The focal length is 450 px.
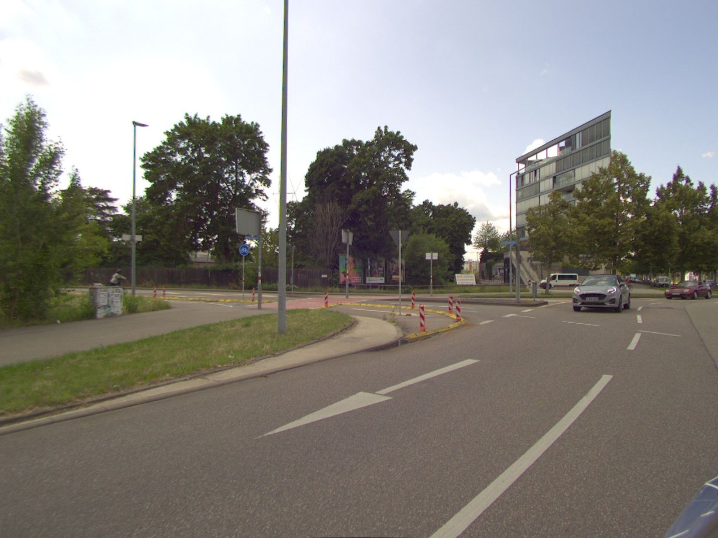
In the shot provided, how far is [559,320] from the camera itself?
14350 mm

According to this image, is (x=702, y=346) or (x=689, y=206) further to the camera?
(x=689, y=206)

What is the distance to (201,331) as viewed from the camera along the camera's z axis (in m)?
11.9

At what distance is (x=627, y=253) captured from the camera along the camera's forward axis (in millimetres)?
39680

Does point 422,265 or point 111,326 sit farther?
point 422,265

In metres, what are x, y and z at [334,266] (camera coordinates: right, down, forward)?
(-2.51, -0.25, 45.23)

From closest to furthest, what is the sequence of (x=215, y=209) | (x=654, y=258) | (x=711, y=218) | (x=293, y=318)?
(x=293, y=318) → (x=654, y=258) → (x=711, y=218) → (x=215, y=209)

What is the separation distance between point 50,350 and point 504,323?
12.0 metres

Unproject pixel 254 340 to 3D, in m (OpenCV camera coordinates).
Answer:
(-2.23, 1.46, 9.50)

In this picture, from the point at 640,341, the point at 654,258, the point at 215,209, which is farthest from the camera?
the point at 215,209

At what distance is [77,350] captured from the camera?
8.70 meters

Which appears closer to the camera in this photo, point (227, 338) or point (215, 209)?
point (227, 338)

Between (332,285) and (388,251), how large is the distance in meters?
8.48

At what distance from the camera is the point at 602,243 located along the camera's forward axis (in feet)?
144

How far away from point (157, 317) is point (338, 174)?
3065 centimetres

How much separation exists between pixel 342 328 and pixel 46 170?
10.3 m

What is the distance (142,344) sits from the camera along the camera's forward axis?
9.21 metres

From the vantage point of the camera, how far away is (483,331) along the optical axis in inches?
464

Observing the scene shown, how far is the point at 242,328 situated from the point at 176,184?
1803 inches

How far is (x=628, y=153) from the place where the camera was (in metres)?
42.6

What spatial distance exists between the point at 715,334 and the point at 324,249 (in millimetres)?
32812

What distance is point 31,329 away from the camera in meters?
11.8

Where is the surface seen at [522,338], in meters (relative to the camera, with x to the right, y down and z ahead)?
(3.87, 1.58, 10.53)
